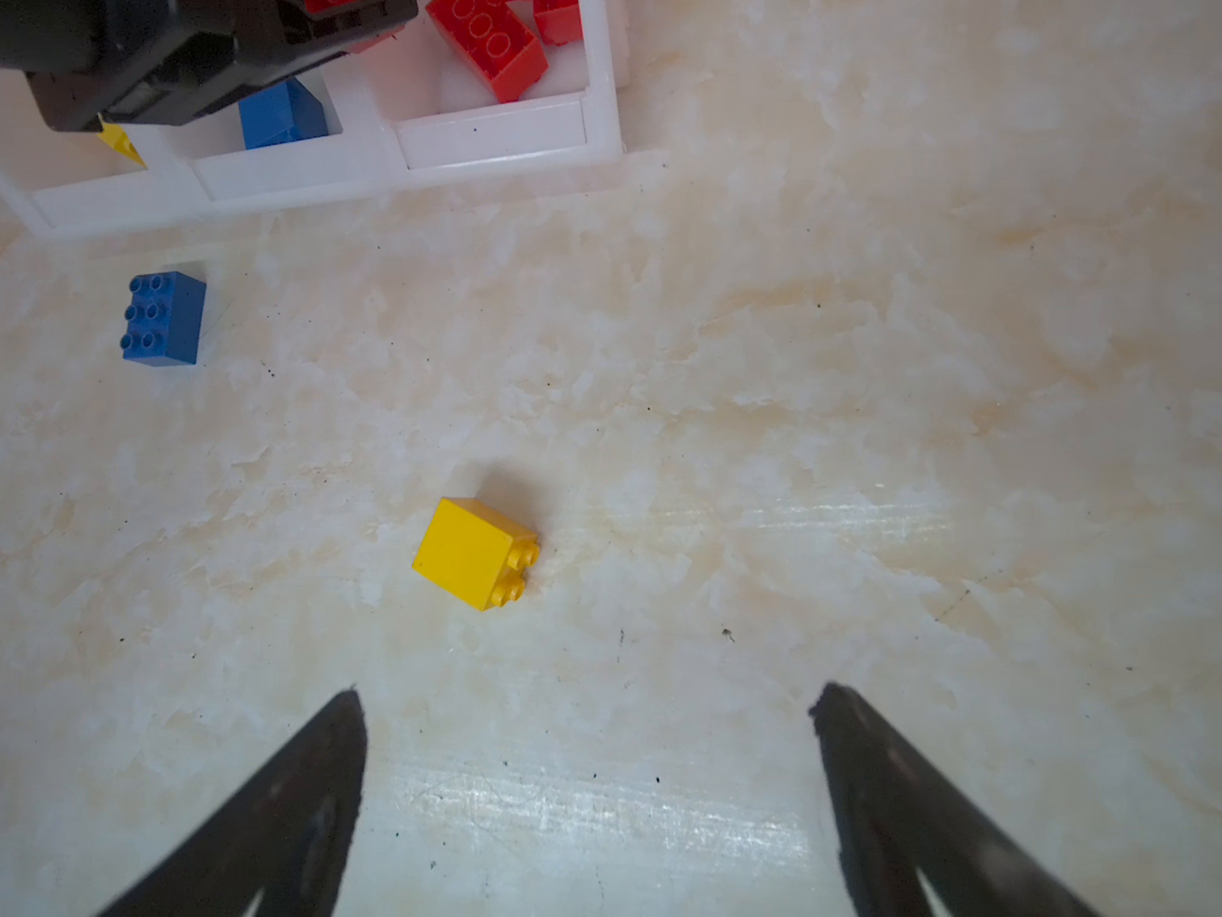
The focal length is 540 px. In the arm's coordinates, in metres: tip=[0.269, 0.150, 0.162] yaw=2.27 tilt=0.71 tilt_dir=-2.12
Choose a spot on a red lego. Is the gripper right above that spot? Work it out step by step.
Red lego: pixel (483, 29)
Spot straight below the gripper: (675, 602)
Error right in the image ≈ -0.087 m
Error up in the image ≈ 0.270 m
Image right, in the arm's axes = (cos(yaw), sin(yaw)) = (cos(2.27), sin(2.27)) = (-0.644, 0.765)
Image up, in the arm's axes = (-sin(yaw), cos(yaw)) = (-0.765, -0.644)
Move = error right × image right + error up × image up = -0.087 × (-0.644, 0.765) + 0.270 × (-0.765, -0.644) = (-0.151, -0.240) m
Goal = tip + move = (0.269, 0.150) + (-0.151, -0.240) = (0.118, -0.090) m
Distance to move = √((-0.151)² + (-0.240)²) = 0.284 m
Lined up (within 0.02 m)? 0.284 ≥ 0.02, so no
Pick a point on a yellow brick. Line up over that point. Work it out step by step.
Yellow brick: pixel (478, 551)
Spot straight below the gripper: (675, 602)
Error right in the image ≈ -0.079 m
Error up in the image ≈ 0.022 m
Image right, in the arm's axes = (cos(yaw), sin(yaw)) = (cos(2.27), sin(2.27)) = (-0.644, 0.765)
Image up, in the arm's axes = (-sin(yaw), cos(yaw)) = (-0.765, -0.644)
Move = error right × image right + error up × image up = -0.079 × (-0.644, 0.765) + 0.022 × (-0.765, -0.644) = (0.034, -0.075) m
Goal = tip + move = (0.269, 0.150) + (0.034, -0.075) = (0.303, 0.075) m
Distance to move = √(0.034² + (-0.075)²) = 0.082 m
Lined up already (within 0.02 m)? 0.082 ≥ 0.02, so no
